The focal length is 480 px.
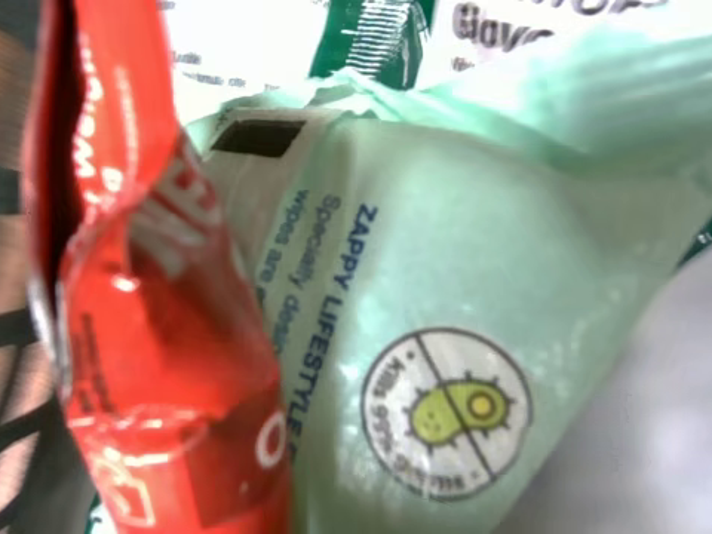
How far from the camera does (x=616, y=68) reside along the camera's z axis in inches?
5.01

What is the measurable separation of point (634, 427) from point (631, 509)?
0.98 inches

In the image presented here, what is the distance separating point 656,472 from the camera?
0.482 feet

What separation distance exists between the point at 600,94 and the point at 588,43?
0.013 meters

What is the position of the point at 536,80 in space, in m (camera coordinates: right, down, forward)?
(0.046, -0.048, 0.127)

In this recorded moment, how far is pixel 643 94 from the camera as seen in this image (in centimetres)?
12.8

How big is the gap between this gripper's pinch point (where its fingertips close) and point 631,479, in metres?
0.108

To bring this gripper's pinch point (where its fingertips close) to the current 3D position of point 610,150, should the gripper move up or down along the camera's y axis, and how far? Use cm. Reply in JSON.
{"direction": "up", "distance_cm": 6.4}

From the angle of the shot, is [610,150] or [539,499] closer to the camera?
[610,150]

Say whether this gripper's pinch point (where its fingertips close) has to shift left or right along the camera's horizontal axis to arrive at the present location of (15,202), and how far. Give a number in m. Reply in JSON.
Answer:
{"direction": "left", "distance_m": 0.069}

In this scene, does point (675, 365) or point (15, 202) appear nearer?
point (15, 202)

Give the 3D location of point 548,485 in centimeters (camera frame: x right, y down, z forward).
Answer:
(5.7, 6.6, 14.9)

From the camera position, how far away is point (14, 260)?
11.0 cm

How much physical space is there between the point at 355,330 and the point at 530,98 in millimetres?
83

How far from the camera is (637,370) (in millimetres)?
144

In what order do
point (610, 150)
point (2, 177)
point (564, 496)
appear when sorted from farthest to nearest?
1. point (564, 496)
2. point (610, 150)
3. point (2, 177)

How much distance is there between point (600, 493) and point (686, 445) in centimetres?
2.7

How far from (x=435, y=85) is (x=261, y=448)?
0.102 m

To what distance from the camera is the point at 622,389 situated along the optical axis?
0.145 meters

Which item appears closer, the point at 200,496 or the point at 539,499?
the point at 200,496

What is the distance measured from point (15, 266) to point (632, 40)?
16.4 centimetres

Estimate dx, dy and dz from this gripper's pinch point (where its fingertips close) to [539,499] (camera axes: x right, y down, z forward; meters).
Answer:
(0.065, 0.036, 0.055)

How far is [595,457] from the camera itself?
0.482ft

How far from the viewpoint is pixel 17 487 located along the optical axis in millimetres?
143

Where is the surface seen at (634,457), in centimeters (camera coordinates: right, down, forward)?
(8.0, 5.5, 14.7)

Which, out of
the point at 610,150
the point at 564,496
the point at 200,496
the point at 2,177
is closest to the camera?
the point at 200,496

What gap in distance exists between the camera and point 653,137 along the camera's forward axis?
129 millimetres
